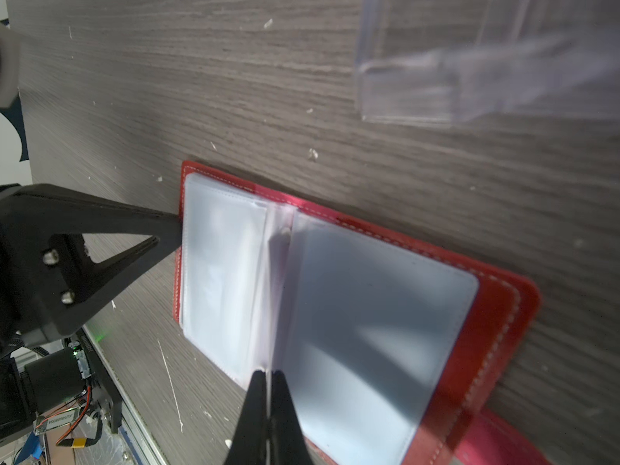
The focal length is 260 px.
distance from camera to the surface at (279, 380)?
1. 8.4cm
2. 11.9cm
3. 6.0cm
1. 8.4cm
Please compute the straight-line distance between the surface at (479, 303) and the surface at (141, 159).
1. 20.4cm
2. 37.6cm
3. 69.4cm
1. 20.4cm
Along the viewing direction, how far away is the surface at (479, 303)?
1. 5.8cm
2. 8.3cm
2. 8.3cm
How much distance separates the camera from the surface at (127, 142)?
1. 28.4cm
2. 17.8cm
2. 17.8cm
Compute the depth of the surface at (141, 159) in camera coordinates.
1. 11.2cm
2. 26.6cm
3. 17.2cm
3. 17.2cm
